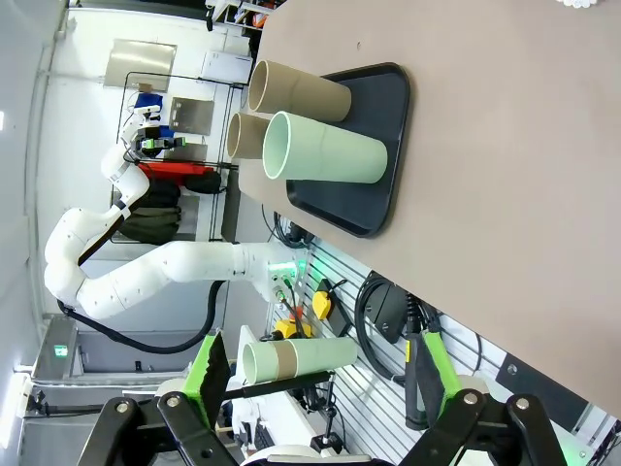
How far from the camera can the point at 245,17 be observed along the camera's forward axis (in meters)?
2.97

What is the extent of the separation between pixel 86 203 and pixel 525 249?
14.414ft

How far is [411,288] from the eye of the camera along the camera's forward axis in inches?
17.23

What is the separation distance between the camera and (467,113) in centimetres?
35.9

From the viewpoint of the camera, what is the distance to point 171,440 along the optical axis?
0.09 m

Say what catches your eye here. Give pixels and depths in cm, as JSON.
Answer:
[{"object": "tray", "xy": [392, 105], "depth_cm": 46.8}, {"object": "mint cup", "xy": [325, 148], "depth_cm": 42.2}]

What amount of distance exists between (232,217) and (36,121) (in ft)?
8.90

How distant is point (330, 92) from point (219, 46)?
4028 millimetres

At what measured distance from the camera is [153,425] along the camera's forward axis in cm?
9.0

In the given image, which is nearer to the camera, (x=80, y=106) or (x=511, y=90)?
(x=511, y=90)

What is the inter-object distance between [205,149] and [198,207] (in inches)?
28.00

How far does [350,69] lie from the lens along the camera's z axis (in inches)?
21.25

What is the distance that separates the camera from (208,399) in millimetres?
109

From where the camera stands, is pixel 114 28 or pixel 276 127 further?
pixel 114 28

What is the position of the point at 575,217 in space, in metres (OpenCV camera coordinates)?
(0.235, -0.024, 0.251)

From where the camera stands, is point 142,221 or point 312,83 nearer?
point 312,83

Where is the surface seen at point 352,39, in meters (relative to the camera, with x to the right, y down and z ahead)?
(0.071, -0.370, 0.556)

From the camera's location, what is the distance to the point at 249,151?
60.8cm
